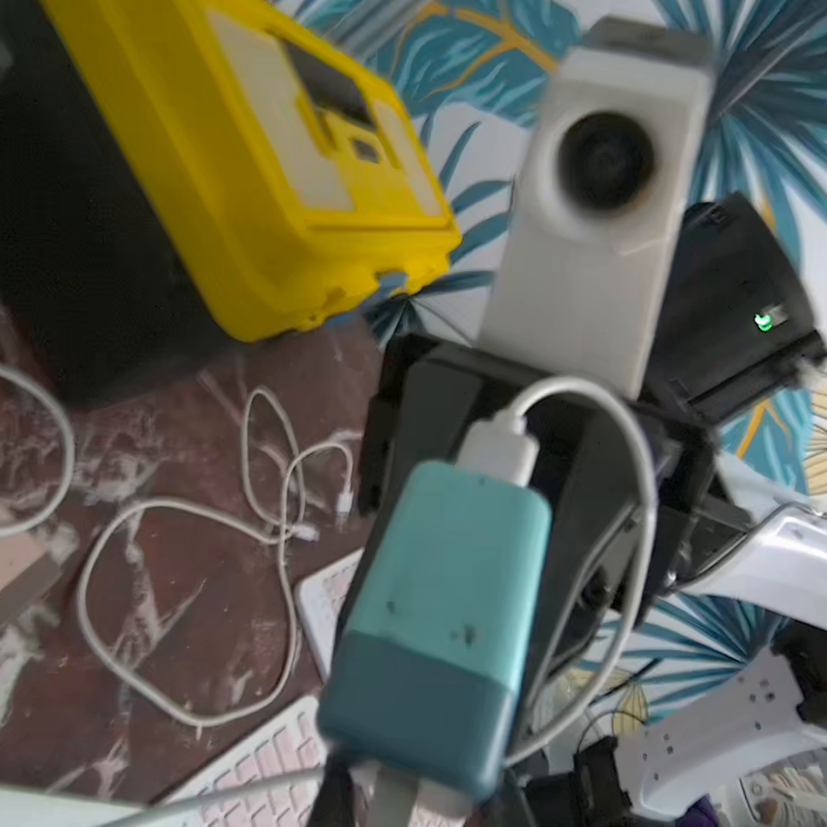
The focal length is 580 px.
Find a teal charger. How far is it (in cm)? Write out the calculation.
Pixel: (419, 699)
Endpoints: (356, 599), (526, 651)
Size in pixels = √((526 - 356)² + (651 - 599)²) = 178 px
Physical size ≈ 2.6 cm
Distance from the camera = focal length · physical size / size in pixels = 580 · 2.6 / 178 = 8.5 cm
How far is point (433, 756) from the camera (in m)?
0.08
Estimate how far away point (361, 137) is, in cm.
39.7
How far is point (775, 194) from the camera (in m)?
0.63
